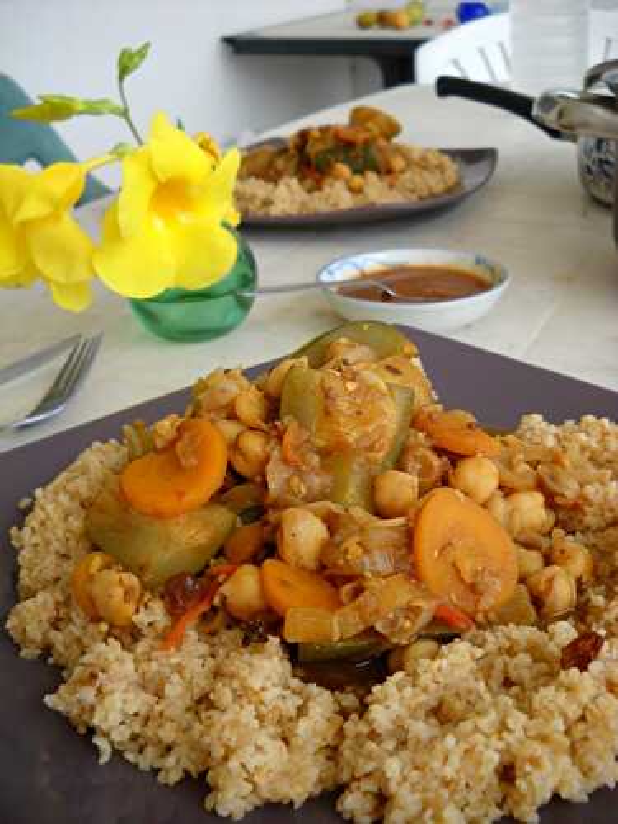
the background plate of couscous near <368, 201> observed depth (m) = 1.13
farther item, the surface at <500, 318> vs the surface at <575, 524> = surface at <500, 318>
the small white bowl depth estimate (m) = 0.93
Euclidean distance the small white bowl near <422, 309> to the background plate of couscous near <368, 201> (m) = 0.21
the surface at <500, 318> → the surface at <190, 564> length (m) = 0.36
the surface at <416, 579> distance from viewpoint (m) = 0.68
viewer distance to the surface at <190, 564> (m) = 0.70
